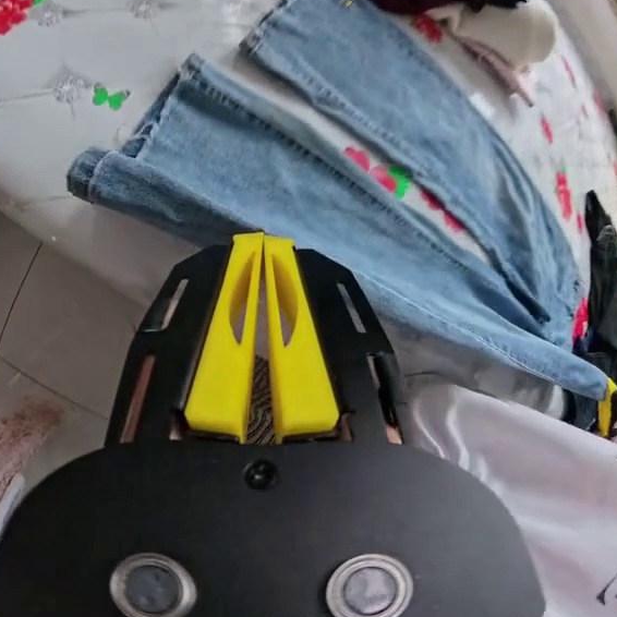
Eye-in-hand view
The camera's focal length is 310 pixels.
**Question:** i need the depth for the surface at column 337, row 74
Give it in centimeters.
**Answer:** about 29.7 cm

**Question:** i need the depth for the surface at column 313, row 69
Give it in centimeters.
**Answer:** about 28.2 cm

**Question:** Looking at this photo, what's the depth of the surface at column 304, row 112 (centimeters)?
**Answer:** about 28.8 cm

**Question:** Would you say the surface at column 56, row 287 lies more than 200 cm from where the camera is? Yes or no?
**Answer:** no

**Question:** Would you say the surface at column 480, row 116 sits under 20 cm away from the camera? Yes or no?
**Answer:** no

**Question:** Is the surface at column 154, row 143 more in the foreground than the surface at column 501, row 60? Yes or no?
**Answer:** yes

